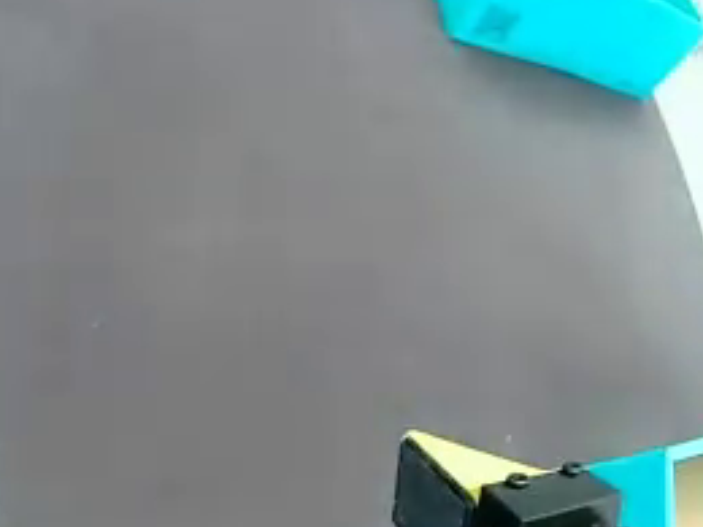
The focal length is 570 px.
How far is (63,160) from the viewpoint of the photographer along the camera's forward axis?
0.353 metres

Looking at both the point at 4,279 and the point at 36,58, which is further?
the point at 36,58

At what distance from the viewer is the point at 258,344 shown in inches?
13.98

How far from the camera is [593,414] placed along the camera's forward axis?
431 millimetres

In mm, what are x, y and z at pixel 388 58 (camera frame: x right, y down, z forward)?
(40, -185, 500)

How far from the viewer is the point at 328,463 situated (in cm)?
34.2

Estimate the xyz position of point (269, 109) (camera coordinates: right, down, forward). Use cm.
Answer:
(-6.1, -12.0, 42.9)

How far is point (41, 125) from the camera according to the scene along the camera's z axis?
0.356 meters

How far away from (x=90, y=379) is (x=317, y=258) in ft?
0.564

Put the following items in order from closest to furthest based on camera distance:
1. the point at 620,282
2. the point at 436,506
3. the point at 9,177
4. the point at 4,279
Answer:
the point at 436,506, the point at 4,279, the point at 9,177, the point at 620,282

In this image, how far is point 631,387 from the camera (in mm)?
457

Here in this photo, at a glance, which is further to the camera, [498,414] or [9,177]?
[498,414]

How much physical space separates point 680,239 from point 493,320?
0.305m

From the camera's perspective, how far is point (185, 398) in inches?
12.79

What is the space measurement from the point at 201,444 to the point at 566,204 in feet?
1.253

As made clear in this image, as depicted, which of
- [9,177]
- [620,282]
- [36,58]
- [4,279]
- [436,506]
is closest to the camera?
[436,506]

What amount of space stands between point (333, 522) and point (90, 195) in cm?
26.7

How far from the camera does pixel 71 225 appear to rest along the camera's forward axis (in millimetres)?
338

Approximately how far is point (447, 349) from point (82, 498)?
0.854 feet

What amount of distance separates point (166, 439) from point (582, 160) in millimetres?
463

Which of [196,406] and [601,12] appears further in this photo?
[601,12]

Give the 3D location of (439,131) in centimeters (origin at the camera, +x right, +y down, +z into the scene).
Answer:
(8.0, -11.2, 48.4)

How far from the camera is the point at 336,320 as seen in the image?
380mm
